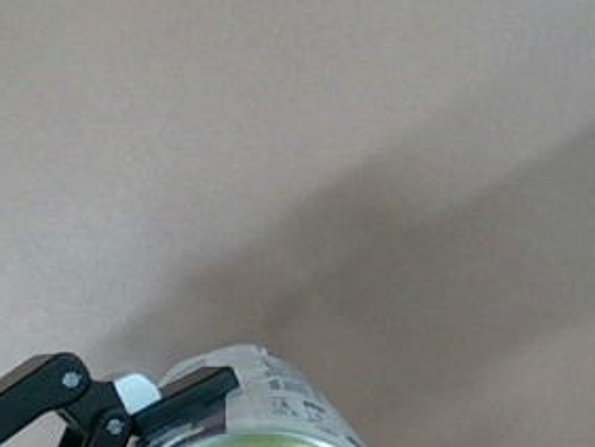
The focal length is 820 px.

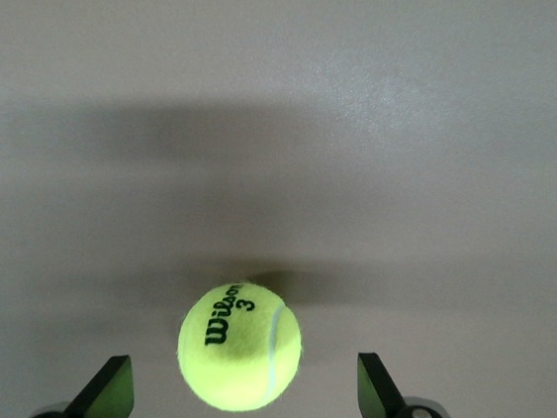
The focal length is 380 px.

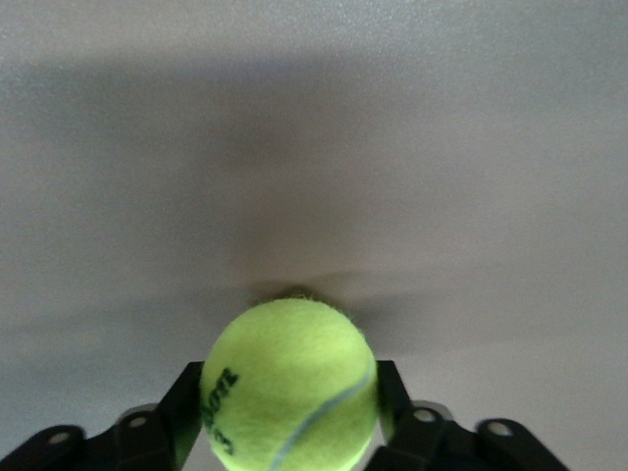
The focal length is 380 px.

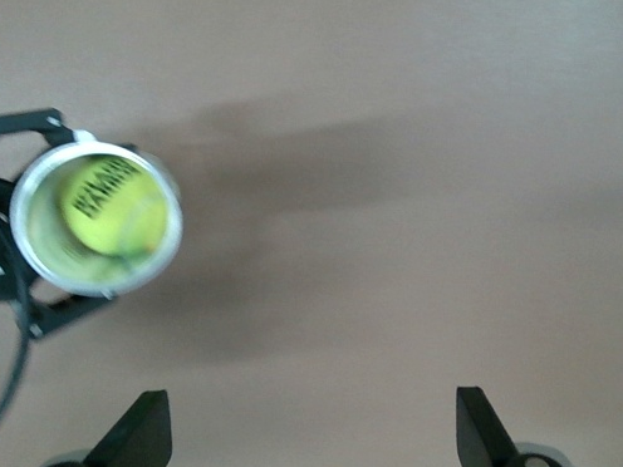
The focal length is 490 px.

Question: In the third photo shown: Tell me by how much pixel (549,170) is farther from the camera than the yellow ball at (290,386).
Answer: 2.6 cm.

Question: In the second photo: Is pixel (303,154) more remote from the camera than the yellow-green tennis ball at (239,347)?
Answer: Yes.

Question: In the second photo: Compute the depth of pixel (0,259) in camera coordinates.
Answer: 23.2 cm.

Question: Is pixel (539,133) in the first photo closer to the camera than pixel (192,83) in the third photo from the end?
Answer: No.

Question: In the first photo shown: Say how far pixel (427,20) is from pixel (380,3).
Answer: 2.0 cm.

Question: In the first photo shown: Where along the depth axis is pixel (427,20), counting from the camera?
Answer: 34.3 cm.

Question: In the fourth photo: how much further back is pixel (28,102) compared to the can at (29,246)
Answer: 21.1 cm.

